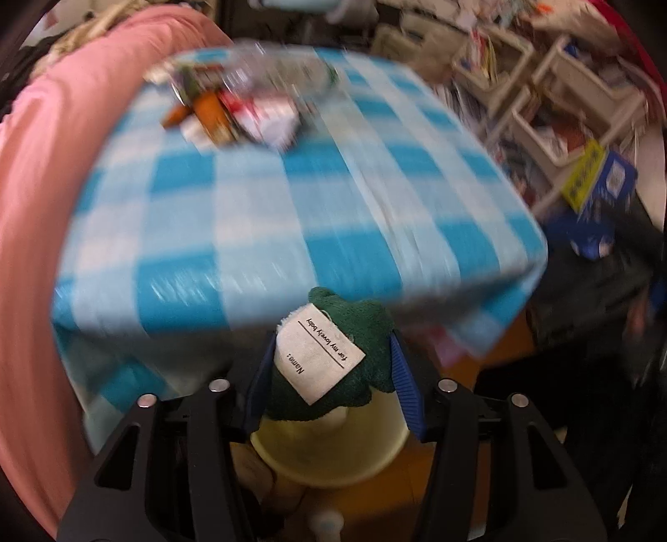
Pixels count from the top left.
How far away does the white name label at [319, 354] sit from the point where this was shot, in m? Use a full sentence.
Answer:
Relative to the camera, the white name label at [319, 354] sits at a depth of 0.094 m.
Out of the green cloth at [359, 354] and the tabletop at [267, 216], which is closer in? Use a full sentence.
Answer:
Weighing the green cloth at [359, 354] against the tabletop at [267, 216] for camera distance, the nearer is the green cloth.
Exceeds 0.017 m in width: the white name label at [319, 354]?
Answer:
yes
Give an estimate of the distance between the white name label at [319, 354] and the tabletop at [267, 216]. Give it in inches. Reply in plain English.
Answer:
Straight-line distance, the white name label at [319, 354] to the tabletop at [267, 216]: 4.3 in.
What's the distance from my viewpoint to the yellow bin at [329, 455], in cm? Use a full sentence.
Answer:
The distance from the camera to the yellow bin at [329, 455] is 34.4 cm.
